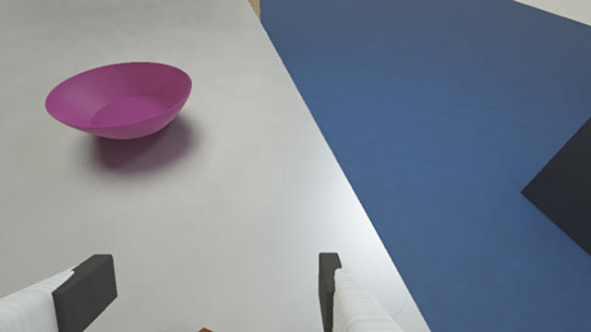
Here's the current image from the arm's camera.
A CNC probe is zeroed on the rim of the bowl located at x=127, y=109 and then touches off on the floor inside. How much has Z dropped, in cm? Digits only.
2.6

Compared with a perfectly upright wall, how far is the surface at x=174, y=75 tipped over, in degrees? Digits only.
32

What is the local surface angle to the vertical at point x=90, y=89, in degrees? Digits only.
39

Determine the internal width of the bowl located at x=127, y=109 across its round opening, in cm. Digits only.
11.1

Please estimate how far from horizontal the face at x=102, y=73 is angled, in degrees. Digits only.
61

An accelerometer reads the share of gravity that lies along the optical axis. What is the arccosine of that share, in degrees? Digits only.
47

